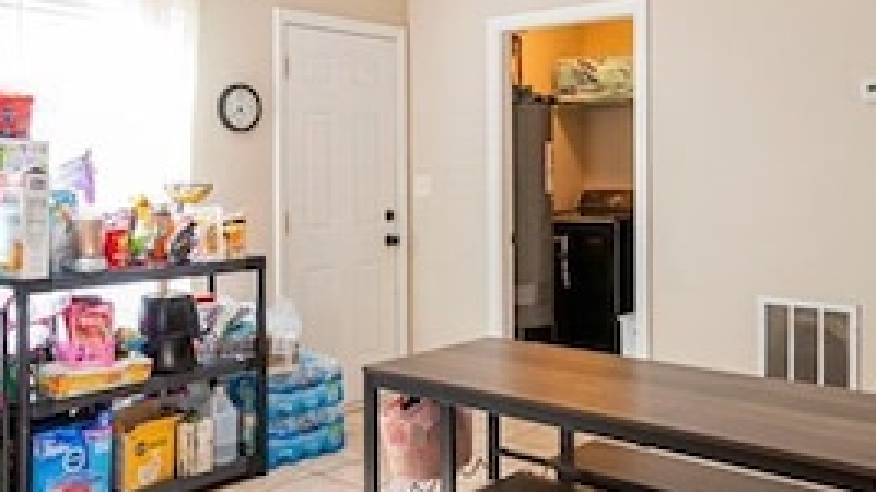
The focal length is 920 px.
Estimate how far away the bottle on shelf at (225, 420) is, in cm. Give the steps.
Endpoints: (223, 384), (226, 465)
Actual size ~ 33.7 cm
Size in the image = sqrt((226 - 223)**2 + (465 - 384)**2) = 81 px
Distance from the camera = focal length * actual size / size in the image = 920 * 33.7 / 81 = 382.8 cm
